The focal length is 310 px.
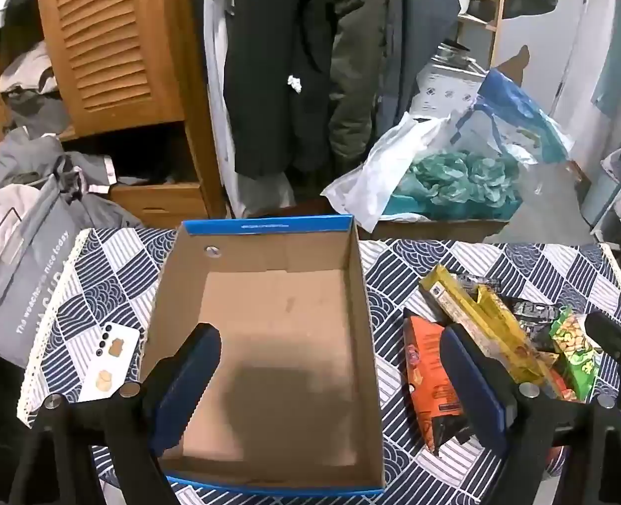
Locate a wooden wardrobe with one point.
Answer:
(101, 31)

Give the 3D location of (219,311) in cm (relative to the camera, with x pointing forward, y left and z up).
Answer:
(42.1, 13.2, -8.4)

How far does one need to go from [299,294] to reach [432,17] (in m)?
0.543

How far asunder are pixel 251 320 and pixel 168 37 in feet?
1.942

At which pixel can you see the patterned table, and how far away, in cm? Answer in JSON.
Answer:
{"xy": [429, 469], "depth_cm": 27.0}

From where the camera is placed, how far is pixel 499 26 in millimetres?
516

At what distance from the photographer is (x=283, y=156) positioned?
2.051 ft

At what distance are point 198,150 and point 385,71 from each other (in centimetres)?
50.8

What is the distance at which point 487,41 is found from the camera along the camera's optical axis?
614mm

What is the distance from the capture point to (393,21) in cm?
41.9

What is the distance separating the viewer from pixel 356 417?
32.6 centimetres

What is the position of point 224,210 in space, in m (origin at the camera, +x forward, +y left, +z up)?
(0.944, 0.277, 0.133)

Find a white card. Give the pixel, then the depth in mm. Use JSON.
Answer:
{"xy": [109, 365], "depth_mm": 360}

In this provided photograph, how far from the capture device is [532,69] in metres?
1.164

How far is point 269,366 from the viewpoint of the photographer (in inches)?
14.53

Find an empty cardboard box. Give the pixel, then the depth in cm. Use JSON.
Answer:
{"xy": [275, 335], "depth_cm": 39.8}

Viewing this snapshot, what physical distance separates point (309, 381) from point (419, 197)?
1.278 feet

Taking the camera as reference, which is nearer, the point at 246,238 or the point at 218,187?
the point at 246,238

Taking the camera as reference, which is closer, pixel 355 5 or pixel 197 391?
pixel 197 391

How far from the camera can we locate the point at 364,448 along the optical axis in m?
0.301

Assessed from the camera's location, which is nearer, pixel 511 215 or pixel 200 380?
pixel 200 380
